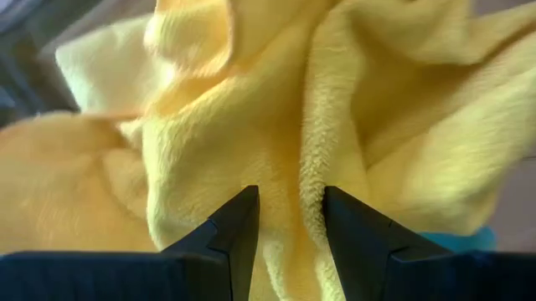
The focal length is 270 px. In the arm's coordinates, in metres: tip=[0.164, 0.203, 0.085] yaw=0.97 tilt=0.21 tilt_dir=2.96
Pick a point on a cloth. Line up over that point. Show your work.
Cloth: at (362, 95)
Where the gripper would land: (294, 200)
Gap right in the image ≈ 0.032 m
Gap up in the image ≈ 0.042 m
Image right, in the arm's axes = (cos(yaw), sin(yaw)) = (cos(0.97), sin(0.97)) = (0.565, 0.825)
Image up, in the arm's axes = (-sin(yaw), cos(yaw)) = (-0.825, 0.565)
Move = gap right × image right + gap up × image up = 0.032 × (0.565, 0.825) + 0.042 × (-0.825, 0.565) = (-0.017, 0.050) m
Goal = tip + move = (0.164, 0.203) + (-0.017, 0.050) = (0.147, 0.253) m
Length of the move = √((-0.017)² + 0.050²) = 0.053 m
Already lined up (within 0.02 m)? 0.053 ≥ 0.02, so no
